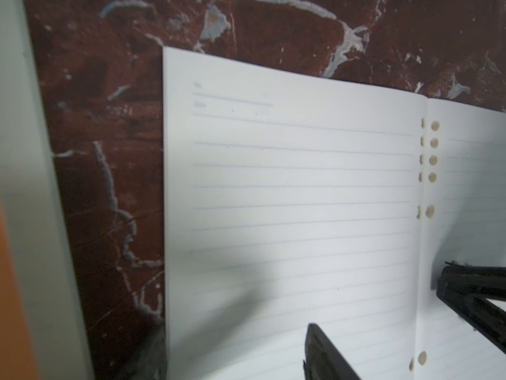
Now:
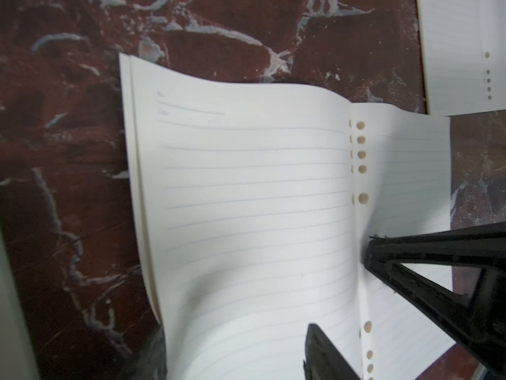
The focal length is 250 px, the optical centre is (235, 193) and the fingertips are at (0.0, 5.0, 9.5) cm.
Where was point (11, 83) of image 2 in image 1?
[78, 51]
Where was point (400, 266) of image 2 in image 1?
[485, 301]
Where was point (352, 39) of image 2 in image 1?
[441, 15]
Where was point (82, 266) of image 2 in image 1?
[135, 247]
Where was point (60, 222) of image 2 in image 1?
[117, 199]
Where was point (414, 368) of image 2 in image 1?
out of view
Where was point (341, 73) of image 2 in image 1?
[423, 55]
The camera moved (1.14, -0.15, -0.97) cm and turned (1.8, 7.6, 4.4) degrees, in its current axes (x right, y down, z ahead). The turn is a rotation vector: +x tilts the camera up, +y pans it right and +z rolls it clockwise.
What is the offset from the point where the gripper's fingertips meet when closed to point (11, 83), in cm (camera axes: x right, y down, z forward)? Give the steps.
Match in image 1: (78, 51)
Lens distortion: small, but non-square pixels can throw off triangulation
Depth by eye ≈ 8.5 cm
Right of the camera ≈ -7.7 cm
Down from the camera ≈ -3.5 cm
From the fingertips = (right, down, depth) − fingertips = (-7.7, -3.5, 8.5) − (0.0, 5.0, 9.5) = (-7.7, -8.5, -1.0) cm
Would the fingertips close on that exact spot? no
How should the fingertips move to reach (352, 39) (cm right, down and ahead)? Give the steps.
Match in image 1: (441, 15)
Lens distortion: small
Corrected for the turn = (441, 15) rotated by (-1.8, -7.6, -4.4) degrees = (375, 29)
Shift in x = 375 − 352 = 23 px
Pixels from centre = 375 − 235 = 140 px
Depth = (focal length × move right − pixels from centre × move ahead) / shift = (250 × 1.14 − 140 × (-0.97)) / 23 = (285 − (-135.8)) / 23 = 420.8 / 23 = 18.3 cm
Right of the camera ≈ 8.6 cm
Down from the camera ≈ -10.5 cm
From the fingertips = (right, down, depth) − fingertips = (8.6, -10.5, 18.3) − (0.0, 5.0, 9.5) = (8.6, -15.5, 8.8) cm
Would the fingertips close on that exact spot? no
